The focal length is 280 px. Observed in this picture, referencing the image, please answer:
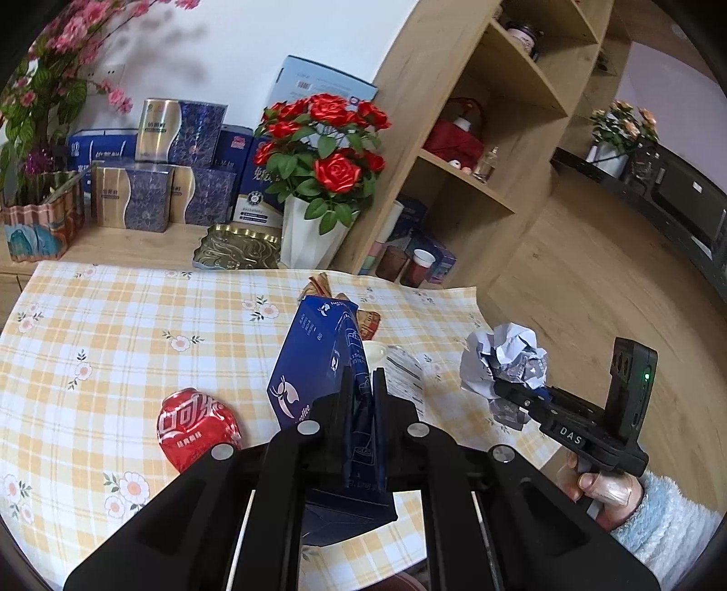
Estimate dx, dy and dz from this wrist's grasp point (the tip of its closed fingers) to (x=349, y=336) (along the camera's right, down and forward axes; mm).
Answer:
(-6, -18, 7)

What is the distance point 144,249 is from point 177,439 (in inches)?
18.99

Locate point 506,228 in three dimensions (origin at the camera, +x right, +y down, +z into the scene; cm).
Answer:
(43.8, -22.3, 74.5)

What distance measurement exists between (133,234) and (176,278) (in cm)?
25.8

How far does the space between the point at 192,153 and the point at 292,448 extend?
0.693 metres

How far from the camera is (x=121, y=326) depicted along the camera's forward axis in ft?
1.017

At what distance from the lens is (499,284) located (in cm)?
88.5

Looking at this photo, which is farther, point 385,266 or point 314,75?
point 385,266

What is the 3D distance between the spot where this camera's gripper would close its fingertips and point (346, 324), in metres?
0.027

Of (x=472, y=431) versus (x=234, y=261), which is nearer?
(x=472, y=431)

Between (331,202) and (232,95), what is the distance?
488mm

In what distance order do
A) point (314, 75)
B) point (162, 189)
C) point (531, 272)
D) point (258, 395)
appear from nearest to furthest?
point (258, 395) → point (162, 189) → point (314, 75) → point (531, 272)

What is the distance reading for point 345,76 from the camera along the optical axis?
560mm

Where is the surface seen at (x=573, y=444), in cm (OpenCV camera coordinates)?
(16.7, 11.2, 15.1)

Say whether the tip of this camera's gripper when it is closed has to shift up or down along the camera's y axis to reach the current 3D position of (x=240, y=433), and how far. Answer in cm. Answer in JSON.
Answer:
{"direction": "down", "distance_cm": 12.7}

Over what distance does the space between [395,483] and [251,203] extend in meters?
0.791

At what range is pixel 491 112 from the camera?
74.5 centimetres

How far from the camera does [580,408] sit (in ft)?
0.666

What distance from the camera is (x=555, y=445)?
0.498 m

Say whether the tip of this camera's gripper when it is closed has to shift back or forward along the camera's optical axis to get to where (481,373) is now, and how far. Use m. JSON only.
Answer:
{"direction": "forward", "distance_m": 0.100}

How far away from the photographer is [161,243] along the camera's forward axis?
528 mm

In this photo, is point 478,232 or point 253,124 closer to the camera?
point 253,124

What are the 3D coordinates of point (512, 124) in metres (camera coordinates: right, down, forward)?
(0.496, -0.583, 0.684)

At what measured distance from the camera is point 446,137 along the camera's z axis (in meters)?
0.698

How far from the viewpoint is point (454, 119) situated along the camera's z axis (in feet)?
2.361

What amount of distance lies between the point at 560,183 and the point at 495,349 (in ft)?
2.703

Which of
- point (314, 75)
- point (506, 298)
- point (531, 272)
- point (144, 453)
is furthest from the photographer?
point (506, 298)
